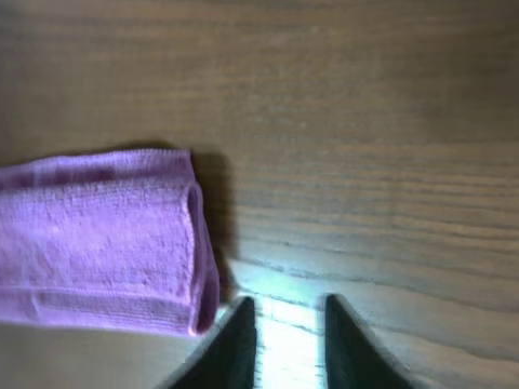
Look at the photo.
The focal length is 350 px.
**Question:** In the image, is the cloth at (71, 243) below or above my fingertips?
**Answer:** Above.

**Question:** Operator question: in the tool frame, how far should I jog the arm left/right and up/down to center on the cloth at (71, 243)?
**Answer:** Left by 14.9 cm, down by 6.1 cm.

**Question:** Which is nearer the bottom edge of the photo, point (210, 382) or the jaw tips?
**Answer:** Point (210, 382).

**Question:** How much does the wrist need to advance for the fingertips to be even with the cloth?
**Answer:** Around 13.3 cm.

